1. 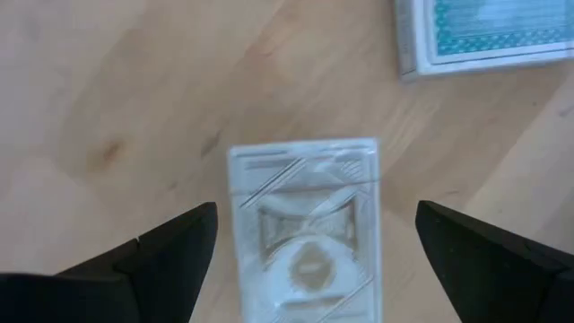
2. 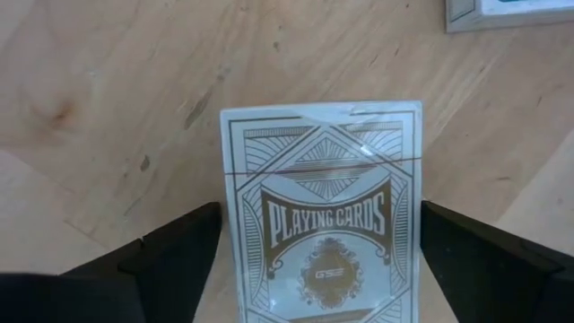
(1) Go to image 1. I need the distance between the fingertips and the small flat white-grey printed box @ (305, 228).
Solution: Around 0.025 meters.
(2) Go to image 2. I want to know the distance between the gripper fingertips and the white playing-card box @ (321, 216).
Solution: Around 0.016 meters.
